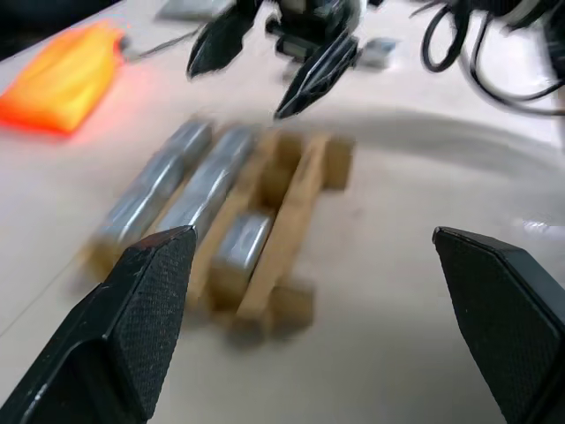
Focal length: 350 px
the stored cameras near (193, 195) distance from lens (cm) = 25.2
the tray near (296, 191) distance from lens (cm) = 26.5
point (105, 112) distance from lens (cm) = 42.3
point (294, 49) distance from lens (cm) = 27.6
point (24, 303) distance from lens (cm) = 25.0
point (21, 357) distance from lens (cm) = 22.5
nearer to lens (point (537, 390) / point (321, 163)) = point (537, 390)
